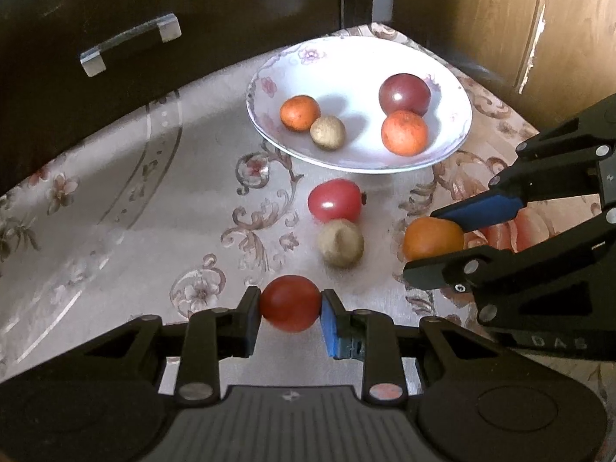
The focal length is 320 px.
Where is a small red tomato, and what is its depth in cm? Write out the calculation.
Position in the image: (291, 301)
Endpoints: (269, 283), (313, 322)
Size in pixels = √((313 - 269)² + (322 - 283)²) = 59 px
Physical size ≈ 2.7 cm
Distance from the camera = focal length × physical size / size in pixels = 320 × 2.7 / 59 = 14.6 cm
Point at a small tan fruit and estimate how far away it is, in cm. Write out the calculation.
Position in the image: (327, 131)
Endpoints: (310, 133), (345, 133)
Size in pixels = 345 - 310 = 35 px
Physical size ≈ 2.4 cm
Distance from the camera = focal length × physical size / size in pixels = 320 × 2.4 / 35 = 21.9 cm
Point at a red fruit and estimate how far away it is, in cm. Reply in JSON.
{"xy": [401, 92], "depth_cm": 20.7}
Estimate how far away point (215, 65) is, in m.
0.277
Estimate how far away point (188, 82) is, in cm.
27.5
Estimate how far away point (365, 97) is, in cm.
25.7
